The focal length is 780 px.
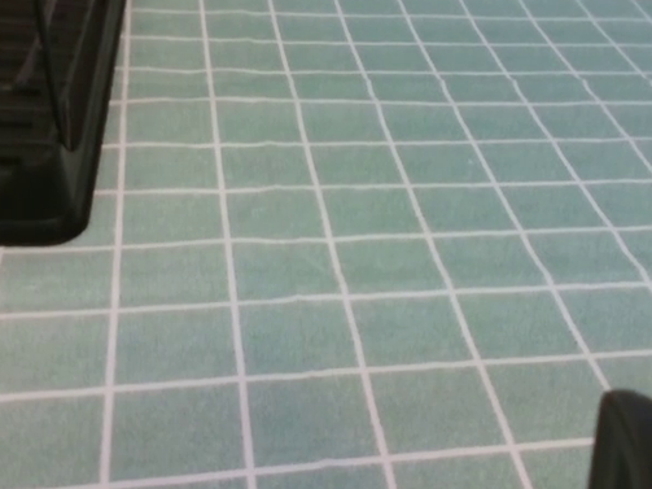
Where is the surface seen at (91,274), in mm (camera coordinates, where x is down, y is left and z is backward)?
(12, 96, -325)

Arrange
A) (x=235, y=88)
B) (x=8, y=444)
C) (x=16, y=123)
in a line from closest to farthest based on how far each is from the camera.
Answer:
(x=8, y=444)
(x=16, y=123)
(x=235, y=88)

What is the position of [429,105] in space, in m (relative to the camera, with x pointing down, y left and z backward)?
(-0.080, -0.060, -0.449)

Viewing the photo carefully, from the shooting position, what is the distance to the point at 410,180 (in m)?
0.40

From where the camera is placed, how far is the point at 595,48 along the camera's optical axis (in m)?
0.53

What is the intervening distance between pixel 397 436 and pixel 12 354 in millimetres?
144

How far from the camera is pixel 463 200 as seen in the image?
389 millimetres

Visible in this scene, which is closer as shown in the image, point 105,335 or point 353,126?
point 105,335

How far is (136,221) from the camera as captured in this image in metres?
0.35

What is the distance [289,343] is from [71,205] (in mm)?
111

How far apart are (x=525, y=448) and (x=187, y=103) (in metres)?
0.25

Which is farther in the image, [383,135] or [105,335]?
[383,135]

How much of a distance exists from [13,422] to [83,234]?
9.6 centimetres

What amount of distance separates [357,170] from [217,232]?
0.279 feet

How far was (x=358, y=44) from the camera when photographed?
491mm

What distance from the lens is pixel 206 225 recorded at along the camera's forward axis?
35.5 cm

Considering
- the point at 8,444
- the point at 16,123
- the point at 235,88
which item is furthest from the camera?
the point at 235,88

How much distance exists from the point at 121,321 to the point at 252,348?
52 millimetres

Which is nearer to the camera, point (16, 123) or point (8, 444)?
point (8, 444)

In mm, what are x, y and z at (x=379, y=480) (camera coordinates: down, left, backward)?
(81, -18, -271)

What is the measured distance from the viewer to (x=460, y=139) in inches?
16.84

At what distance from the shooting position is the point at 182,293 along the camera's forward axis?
0.32 m

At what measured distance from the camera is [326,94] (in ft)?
1.46
